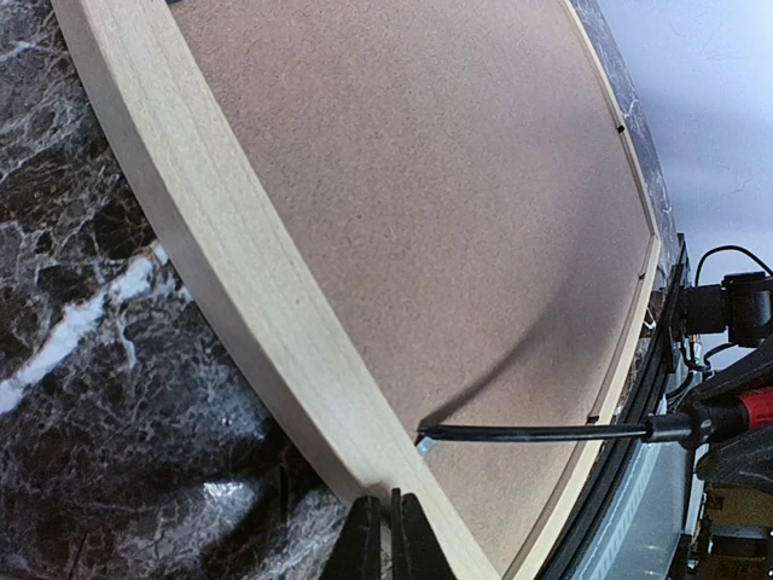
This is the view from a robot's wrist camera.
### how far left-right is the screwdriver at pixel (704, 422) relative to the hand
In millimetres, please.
100 to the right

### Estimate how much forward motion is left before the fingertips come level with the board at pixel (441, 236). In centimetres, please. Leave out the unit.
5.8

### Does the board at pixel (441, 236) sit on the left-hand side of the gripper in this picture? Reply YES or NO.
NO.

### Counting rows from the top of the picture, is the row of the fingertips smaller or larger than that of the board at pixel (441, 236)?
Larger.

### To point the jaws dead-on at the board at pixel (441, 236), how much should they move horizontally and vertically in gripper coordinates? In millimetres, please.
17 to the right, 52 up

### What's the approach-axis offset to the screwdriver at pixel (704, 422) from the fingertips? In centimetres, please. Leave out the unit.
1.0

